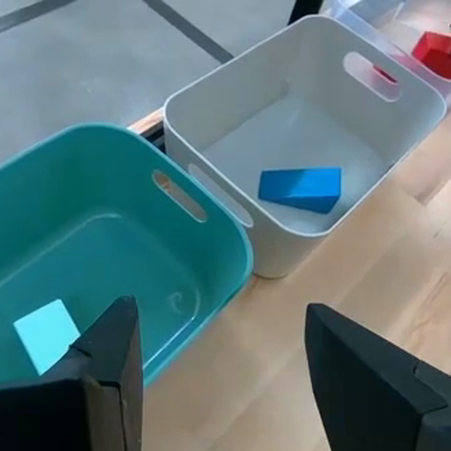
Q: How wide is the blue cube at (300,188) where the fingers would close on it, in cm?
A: 3.2 cm
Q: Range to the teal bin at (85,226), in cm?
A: 32.3 cm
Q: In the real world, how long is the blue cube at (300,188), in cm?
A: 6.4 cm
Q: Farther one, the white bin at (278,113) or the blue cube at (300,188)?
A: the white bin
